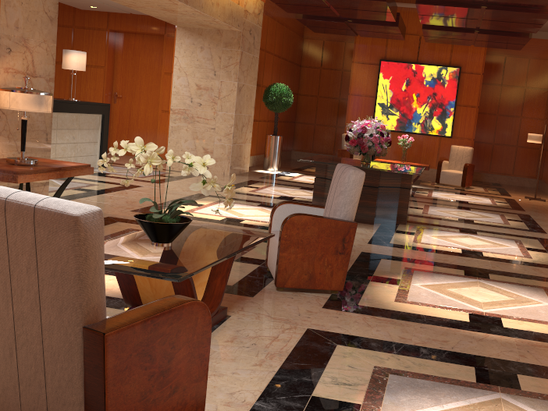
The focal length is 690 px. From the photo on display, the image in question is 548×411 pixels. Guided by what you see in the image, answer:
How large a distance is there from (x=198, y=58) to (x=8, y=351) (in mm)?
11318

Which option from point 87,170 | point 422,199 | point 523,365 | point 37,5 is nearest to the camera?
point 523,365

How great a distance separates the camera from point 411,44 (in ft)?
55.4

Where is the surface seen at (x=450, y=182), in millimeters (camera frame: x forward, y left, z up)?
(16055, -4160, 534)

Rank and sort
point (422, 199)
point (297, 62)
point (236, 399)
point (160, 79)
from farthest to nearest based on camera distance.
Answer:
point (297, 62) > point (160, 79) > point (422, 199) > point (236, 399)

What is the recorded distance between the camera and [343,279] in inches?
204

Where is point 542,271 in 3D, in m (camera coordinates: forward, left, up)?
(6.92, -2.75, -0.67)

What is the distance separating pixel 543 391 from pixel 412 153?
13896 millimetres

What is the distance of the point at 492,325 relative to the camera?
477cm

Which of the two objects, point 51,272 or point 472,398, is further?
point 472,398

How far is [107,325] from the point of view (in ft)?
7.57

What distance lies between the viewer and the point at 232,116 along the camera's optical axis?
13.3 metres

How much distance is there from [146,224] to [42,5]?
4576 mm

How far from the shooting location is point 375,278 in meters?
5.91

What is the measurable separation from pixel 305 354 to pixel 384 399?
0.66 metres

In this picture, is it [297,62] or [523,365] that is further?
[297,62]

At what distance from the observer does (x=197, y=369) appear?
8.80 feet

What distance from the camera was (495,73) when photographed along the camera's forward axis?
60.8 ft

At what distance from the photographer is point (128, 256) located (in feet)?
12.2

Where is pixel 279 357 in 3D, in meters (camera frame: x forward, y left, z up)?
(3.78, -0.03, -0.83)

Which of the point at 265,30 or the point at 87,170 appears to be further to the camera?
the point at 265,30

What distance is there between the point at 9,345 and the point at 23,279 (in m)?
0.29

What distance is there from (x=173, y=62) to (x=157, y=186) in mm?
3656
